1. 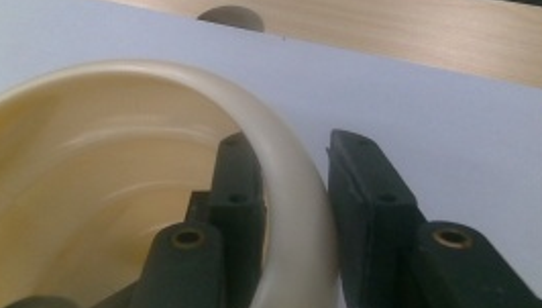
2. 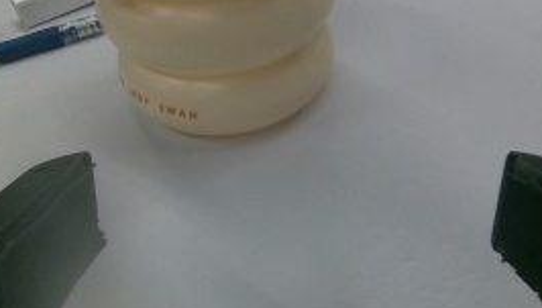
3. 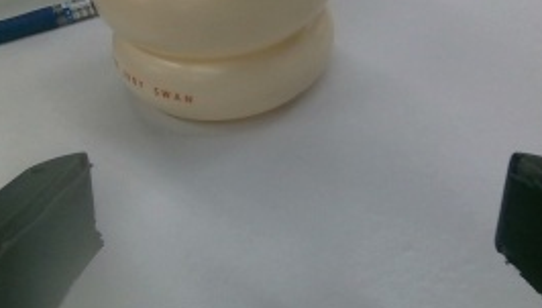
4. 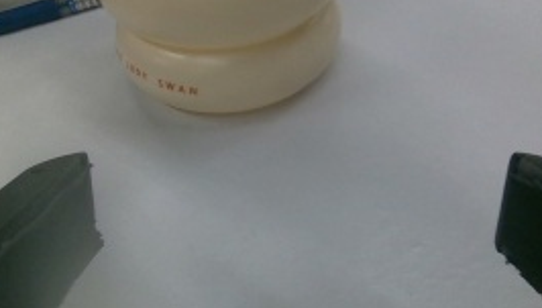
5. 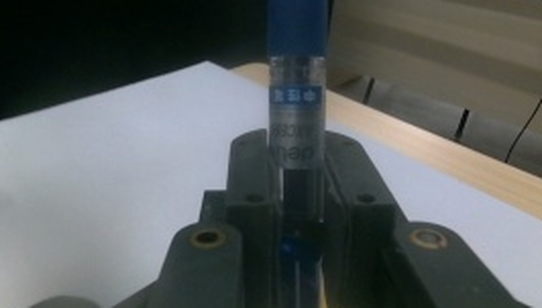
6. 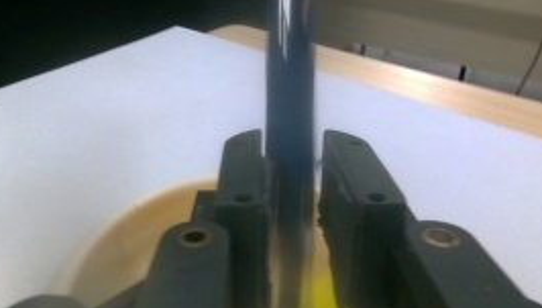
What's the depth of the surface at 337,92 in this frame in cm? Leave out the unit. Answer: 40.5
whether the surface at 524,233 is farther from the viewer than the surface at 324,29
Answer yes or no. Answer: No
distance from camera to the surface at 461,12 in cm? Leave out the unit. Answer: 143.3
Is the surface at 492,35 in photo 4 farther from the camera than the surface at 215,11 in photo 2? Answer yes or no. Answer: Yes
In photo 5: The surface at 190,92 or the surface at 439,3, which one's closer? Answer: surface at 190,92
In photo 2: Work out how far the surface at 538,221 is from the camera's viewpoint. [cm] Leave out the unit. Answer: 8.2
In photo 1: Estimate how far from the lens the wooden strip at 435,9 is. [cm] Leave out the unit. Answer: 30.1
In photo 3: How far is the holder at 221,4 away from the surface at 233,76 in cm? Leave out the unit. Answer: 3.0
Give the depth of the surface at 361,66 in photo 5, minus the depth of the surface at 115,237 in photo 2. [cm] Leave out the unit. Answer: 166.5
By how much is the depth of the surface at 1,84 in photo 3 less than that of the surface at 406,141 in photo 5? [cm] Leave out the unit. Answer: 30.4
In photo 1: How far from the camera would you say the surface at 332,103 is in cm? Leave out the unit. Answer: 23.0
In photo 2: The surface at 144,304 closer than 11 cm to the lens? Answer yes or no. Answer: No
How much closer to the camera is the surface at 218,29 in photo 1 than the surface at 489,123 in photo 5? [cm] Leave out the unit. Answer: 163.8
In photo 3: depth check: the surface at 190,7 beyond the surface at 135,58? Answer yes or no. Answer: No
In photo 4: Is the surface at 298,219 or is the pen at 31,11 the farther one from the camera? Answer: pen at 31,11
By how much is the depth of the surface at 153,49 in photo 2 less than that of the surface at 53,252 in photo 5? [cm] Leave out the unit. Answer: 16.2
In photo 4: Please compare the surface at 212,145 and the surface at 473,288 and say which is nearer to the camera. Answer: surface at 473,288
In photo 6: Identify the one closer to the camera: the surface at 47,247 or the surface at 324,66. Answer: surface at 47,247
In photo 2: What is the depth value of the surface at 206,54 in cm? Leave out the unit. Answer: 15.8
